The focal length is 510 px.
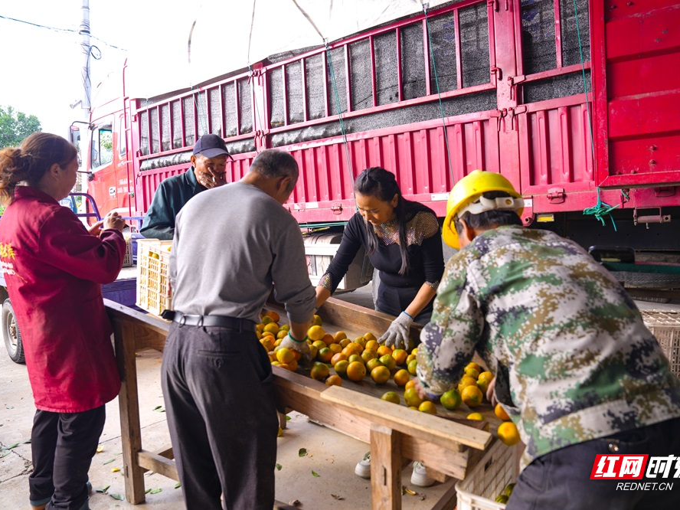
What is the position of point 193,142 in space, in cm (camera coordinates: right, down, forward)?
(-251, -193, 873)

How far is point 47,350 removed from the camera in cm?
267

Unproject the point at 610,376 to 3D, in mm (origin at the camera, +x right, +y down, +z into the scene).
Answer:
(740, 332, 1394)

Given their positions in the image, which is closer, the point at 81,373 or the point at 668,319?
the point at 81,373

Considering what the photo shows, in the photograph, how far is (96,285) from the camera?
291cm

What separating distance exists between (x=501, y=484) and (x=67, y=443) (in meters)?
2.26

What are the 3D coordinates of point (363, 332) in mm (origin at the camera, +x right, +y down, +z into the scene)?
(161, 538, 3533)

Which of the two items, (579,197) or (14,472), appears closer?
(14,472)

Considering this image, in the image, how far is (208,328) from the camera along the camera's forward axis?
2.17m

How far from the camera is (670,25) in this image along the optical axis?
3872mm

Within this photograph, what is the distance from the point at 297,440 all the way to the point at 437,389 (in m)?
2.55

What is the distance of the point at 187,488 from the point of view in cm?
241

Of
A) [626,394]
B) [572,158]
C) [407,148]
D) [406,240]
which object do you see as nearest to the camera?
[626,394]

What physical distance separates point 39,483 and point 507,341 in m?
2.76

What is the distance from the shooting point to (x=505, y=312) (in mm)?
1534

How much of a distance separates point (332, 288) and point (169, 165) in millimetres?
6734

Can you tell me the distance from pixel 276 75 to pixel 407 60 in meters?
2.22

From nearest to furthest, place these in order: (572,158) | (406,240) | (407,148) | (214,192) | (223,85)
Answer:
(214,192)
(406,240)
(572,158)
(407,148)
(223,85)

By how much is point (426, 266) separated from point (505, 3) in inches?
127

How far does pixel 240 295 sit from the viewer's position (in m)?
2.21

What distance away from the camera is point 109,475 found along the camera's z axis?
11.9 feet

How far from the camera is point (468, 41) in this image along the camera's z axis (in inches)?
212

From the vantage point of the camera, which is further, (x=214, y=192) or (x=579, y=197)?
(x=579, y=197)
